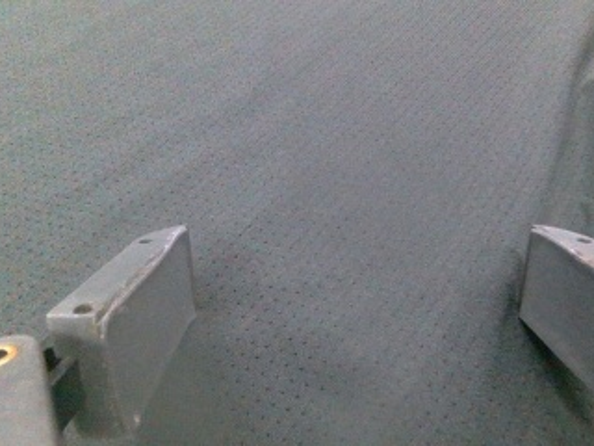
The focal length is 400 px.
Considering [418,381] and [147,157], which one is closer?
[418,381]

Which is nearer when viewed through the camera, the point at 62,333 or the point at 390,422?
the point at 62,333

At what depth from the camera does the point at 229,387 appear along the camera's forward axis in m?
0.097

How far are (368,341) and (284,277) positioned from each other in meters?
0.029

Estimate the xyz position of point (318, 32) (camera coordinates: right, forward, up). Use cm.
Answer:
(1.0, 17.8, 8.4)

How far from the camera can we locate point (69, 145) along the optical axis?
15.2 centimetres

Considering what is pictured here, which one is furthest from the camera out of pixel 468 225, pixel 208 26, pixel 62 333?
pixel 208 26

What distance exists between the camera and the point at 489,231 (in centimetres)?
12.3

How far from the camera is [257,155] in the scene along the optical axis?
0.148 meters

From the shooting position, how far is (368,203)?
0.135m

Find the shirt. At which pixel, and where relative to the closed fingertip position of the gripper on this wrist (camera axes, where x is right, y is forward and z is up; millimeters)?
(316, 168), offset (-8, 33, 26)

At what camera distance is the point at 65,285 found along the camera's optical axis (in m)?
0.112

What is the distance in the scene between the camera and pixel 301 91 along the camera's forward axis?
0.167 m

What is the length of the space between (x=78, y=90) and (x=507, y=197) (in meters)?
0.171

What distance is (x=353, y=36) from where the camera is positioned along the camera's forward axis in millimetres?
176

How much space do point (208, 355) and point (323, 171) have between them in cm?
7.3

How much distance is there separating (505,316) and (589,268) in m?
0.035

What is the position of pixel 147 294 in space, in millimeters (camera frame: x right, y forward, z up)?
(-28, 77, -13)
